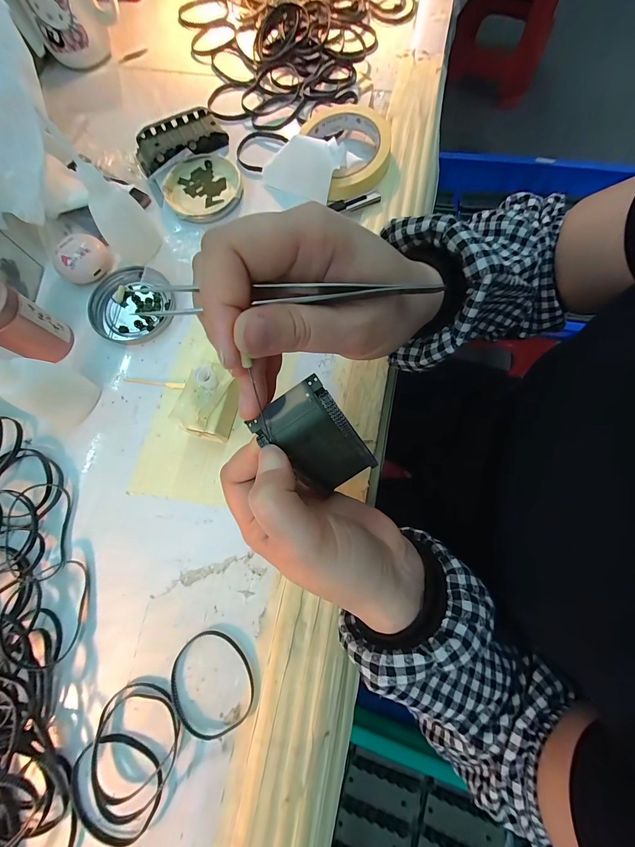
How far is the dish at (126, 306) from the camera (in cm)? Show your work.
Edges: (87, 306), (176, 306)
Physical span: about 8.6 cm
Span in pixels = 176 - 87 = 89 px
Focal length: about 310 px
Depth = focal length * physical span / span in pixels = 310 * 8.6 / 89 = 30.0 cm
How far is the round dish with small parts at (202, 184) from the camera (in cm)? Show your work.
Edges: (161, 187), (243, 187)
Physical span: about 8.6 cm
Span in pixels = 243 - 161 = 82 px
Depth = focal length * physical span / span in pixels = 310 * 8.6 / 82 = 32.5 cm
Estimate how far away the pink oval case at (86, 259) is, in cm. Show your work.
Edges: (52, 259), (113, 259)
Physical span: about 6.0 cm
Span in pixels = 113 - 52 = 61 px
Depth = focal length * physical span / span in pixels = 310 * 6.0 / 61 = 30.5 cm
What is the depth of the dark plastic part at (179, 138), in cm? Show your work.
Edges: (136, 157), (219, 124)
Physical span: about 9.9 cm
Span in pixels = sqrt((219 - 136)^2 + (157 - 124)^2) = 89 px
Depth = focal length * physical span / span in pixels = 310 * 9.9 / 89 = 34.5 cm
